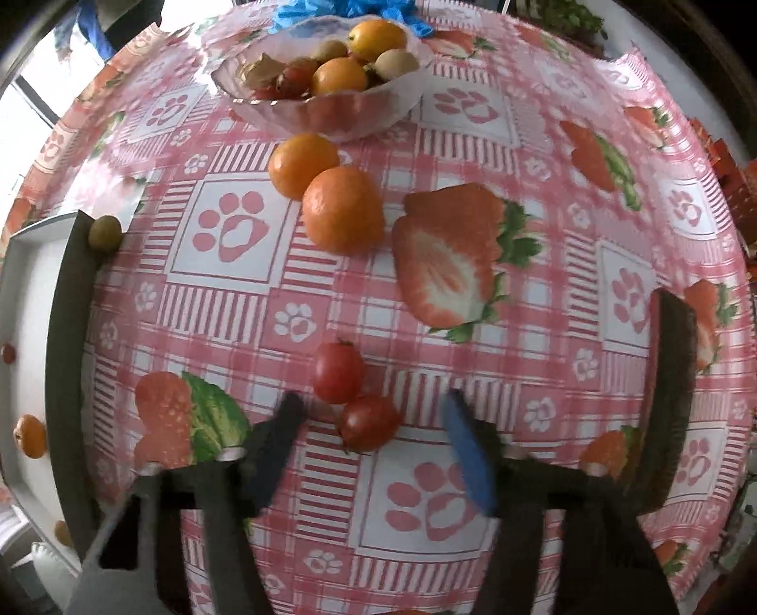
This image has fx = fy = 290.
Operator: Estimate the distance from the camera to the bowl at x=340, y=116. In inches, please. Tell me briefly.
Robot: 4.8 inches or so.
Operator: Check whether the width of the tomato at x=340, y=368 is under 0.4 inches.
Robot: No.
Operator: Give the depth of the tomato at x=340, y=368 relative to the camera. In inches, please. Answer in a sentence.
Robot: Its depth is about 4.4 inches.
